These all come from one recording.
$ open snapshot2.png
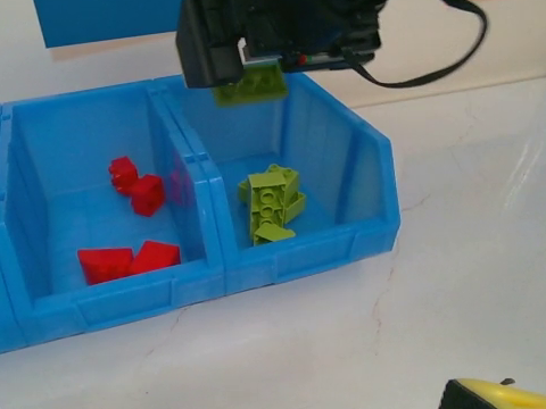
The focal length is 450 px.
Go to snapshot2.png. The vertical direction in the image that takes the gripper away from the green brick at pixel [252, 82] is down.
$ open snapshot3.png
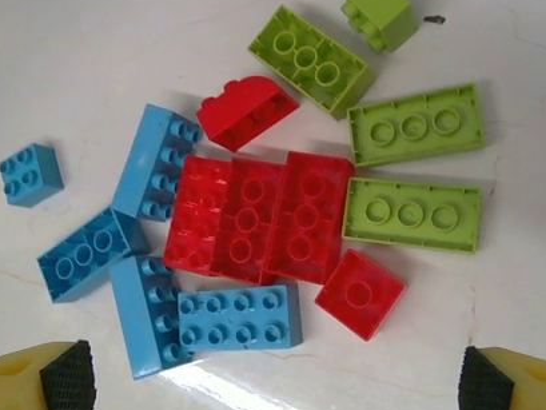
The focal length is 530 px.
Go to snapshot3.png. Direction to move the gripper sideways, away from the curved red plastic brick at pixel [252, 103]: right.
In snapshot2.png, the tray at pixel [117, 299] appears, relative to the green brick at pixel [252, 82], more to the left.
